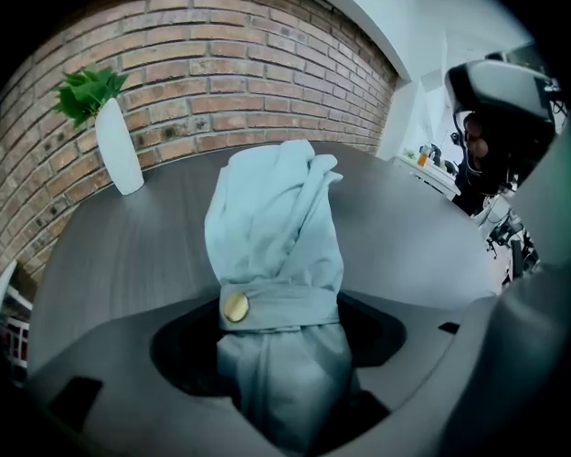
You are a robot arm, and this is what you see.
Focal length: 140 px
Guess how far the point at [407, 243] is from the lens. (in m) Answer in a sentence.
From where the picture was taken, the point at [407, 243] is about 0.17 m away.
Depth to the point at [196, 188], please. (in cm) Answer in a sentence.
The z-distance from the camera to the point at [196, 188] is 22 cm.
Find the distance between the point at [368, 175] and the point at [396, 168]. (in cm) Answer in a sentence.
distance from the point at [368, 175] to the point at [396, 168] is roughly 33 cm
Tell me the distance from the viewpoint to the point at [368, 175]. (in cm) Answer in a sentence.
Looking through the camera, the point at [368, 175] is about 36 cm away.
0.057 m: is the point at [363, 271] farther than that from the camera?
Yes
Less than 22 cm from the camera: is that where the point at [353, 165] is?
No
